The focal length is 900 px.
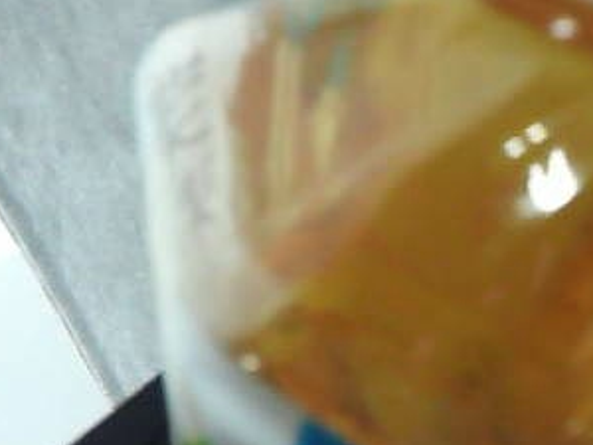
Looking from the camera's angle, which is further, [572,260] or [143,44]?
[143,44]

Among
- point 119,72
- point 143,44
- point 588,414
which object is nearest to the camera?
point 588,414

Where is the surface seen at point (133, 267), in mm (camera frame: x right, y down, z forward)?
(-91, 25, 524)

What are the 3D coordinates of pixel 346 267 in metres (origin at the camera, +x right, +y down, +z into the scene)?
(0.014, 0.013, 0.251)

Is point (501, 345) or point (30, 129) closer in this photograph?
point (501, 345)

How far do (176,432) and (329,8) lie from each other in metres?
0.209

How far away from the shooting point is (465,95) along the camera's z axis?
0.799ft

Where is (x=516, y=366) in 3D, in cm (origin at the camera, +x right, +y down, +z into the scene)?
(5.3, 3.5, 21.7)

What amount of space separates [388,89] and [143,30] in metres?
0.186

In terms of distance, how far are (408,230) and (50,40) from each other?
316mm

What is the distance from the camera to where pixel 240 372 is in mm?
112

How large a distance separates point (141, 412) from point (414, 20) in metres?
0.180

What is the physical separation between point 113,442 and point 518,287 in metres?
0.152

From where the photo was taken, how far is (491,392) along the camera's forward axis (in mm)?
181

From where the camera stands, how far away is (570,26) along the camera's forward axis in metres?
0.232

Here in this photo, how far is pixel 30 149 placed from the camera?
585mm

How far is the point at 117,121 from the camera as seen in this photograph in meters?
0.470

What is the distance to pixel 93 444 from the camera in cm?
9.6

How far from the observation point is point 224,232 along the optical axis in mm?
344

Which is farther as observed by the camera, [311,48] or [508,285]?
[311,48]

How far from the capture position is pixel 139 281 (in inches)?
20.70

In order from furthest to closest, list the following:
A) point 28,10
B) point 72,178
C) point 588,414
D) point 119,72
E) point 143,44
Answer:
point 72,178, point 28,10, point 119,72, point 143,44, point 588,414

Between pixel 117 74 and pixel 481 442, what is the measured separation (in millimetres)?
347
